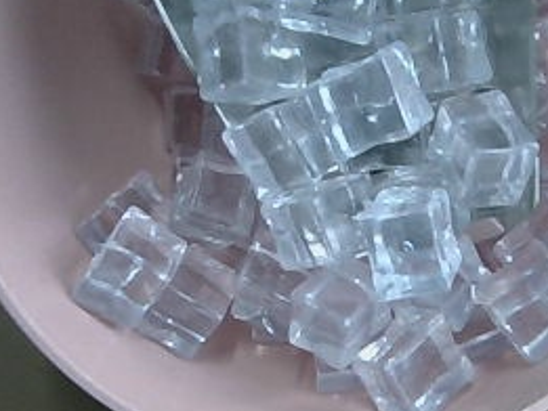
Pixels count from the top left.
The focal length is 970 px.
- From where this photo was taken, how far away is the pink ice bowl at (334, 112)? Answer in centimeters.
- 25.4 centimeters from the camera.
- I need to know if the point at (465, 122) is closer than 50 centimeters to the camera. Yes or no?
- yes
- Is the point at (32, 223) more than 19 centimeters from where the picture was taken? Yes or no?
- yes
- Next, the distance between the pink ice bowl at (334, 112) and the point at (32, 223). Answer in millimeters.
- Approximately 91 millimeters.
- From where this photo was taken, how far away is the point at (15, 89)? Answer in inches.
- Around 11.1 inches.
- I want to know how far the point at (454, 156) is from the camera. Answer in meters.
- The point at (454, 156) sits about 0.254 meters away.
